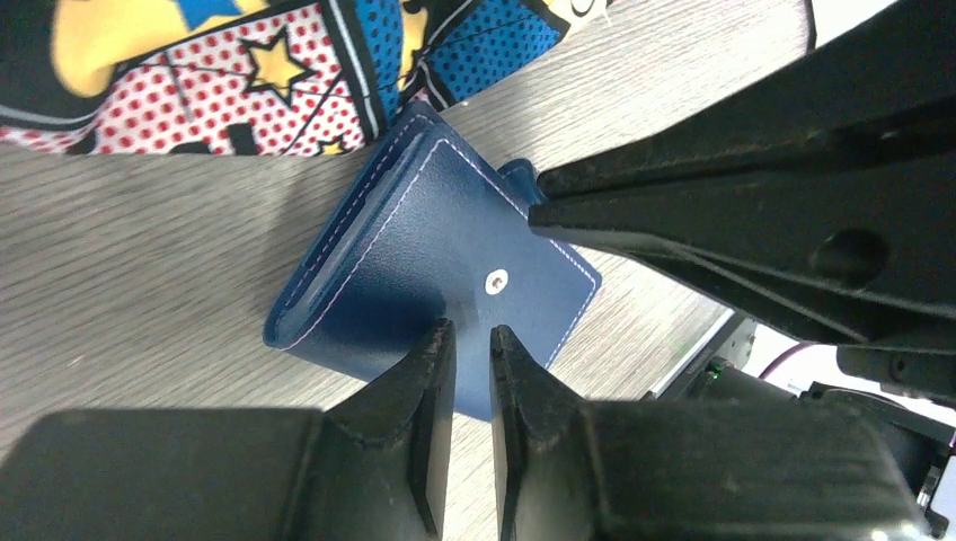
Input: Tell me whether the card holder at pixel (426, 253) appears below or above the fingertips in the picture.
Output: Above.
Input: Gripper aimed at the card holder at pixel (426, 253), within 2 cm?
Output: No.
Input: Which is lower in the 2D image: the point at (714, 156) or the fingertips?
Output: The fingertips.
